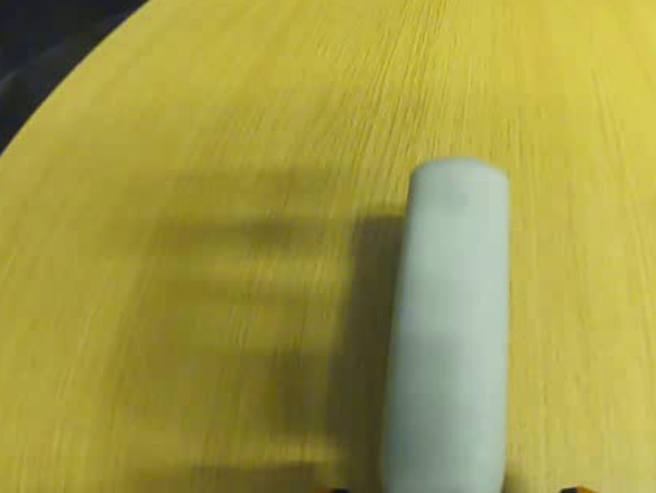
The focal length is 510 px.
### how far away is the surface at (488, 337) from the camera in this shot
approx. 127mm

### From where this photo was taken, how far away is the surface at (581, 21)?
approx. 332mm

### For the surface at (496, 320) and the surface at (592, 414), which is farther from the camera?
the surface at (592, 414)

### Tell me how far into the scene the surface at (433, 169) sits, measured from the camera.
approx. 163mm

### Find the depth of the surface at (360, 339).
approx. 202mm

